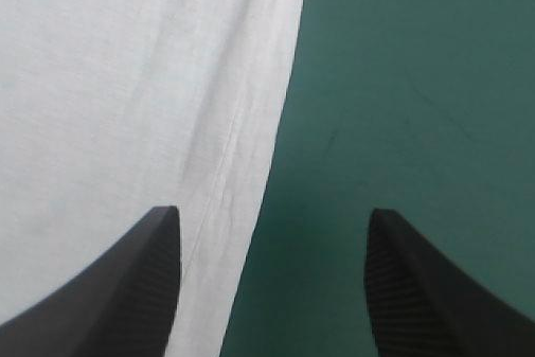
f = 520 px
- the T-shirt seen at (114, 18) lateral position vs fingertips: left by 3.1 in
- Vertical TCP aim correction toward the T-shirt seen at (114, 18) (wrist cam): up
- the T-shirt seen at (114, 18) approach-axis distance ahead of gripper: 6.1 in
